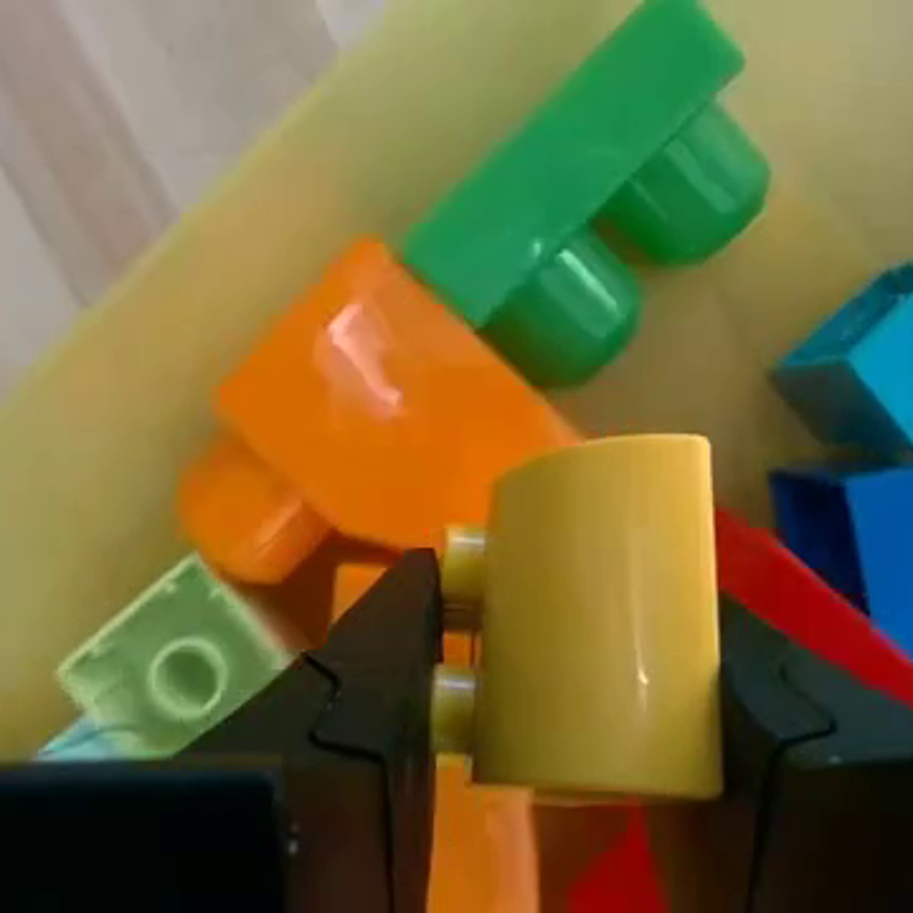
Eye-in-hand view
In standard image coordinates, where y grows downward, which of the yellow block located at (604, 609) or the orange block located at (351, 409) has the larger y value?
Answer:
the yellow block
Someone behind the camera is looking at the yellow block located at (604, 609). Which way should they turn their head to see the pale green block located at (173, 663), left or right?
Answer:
left
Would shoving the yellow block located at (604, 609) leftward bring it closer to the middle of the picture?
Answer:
yes
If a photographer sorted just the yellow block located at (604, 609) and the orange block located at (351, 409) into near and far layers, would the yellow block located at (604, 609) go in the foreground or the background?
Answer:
the foreground
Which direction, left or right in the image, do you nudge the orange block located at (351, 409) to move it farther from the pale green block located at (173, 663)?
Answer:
right
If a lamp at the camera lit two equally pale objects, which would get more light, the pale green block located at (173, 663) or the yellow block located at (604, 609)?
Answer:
the yellow block
